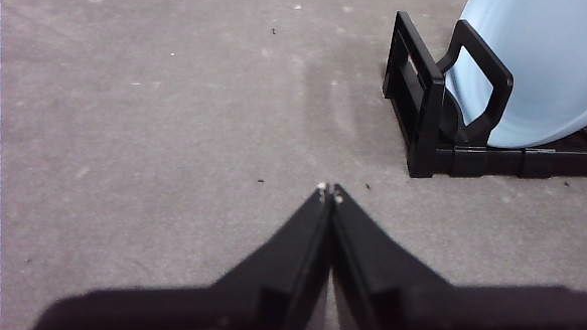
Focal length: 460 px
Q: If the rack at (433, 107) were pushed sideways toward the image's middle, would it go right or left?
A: Left
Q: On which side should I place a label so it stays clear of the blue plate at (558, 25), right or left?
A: Left
